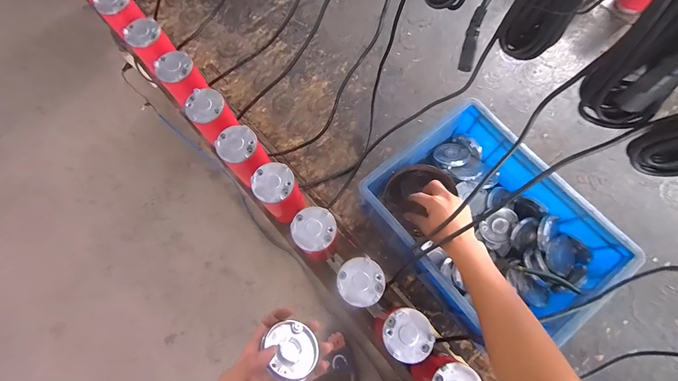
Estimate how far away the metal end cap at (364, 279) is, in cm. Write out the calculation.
Opposite edges: (360, 256), (360, 308)
Physical size ≈ 8.1 cm
Size in pixels = 308 - 256 = 52 px
Focal length ≈ 320 px
Distance = focal length × physical size / size in pixels = 320 × 8.1 / 52 = 49.8 cm
